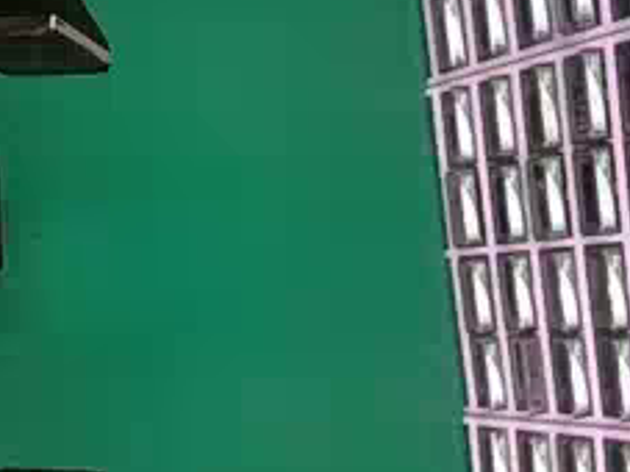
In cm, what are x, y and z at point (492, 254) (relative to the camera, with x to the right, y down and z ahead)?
(16.8, 1.7, 55.1)

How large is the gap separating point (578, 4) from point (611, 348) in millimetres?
289

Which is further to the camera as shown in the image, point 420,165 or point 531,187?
point 420,165

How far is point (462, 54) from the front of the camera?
0.566 meters

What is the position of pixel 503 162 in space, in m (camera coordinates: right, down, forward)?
(0.174, -0.068, 0.539)

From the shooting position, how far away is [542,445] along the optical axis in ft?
1.711

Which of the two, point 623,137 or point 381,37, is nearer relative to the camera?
point 623,137

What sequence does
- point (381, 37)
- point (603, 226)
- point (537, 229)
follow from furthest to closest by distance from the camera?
1. point (381, 37)
2. point (537, 229)
3. point (603, 226)

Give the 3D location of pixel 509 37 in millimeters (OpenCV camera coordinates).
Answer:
(176, -179, 532)

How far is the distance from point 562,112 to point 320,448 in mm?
343

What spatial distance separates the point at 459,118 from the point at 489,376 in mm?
250

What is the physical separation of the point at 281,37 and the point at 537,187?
251 millimetres

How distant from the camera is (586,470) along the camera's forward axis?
1.610 ft

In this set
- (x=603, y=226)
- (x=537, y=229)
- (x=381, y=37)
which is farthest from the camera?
(x=381, y=37)

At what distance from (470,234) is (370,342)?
0.147 metres

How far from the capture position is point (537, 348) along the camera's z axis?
20.70 inches

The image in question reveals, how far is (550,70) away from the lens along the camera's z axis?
501mm

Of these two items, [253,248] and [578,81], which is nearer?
[253,248]

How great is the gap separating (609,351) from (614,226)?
0.356 ft

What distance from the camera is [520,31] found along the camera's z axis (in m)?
0.527

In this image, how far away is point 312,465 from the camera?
1.507 ft

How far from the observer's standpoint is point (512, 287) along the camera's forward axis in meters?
0.540

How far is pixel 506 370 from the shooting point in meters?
0.546
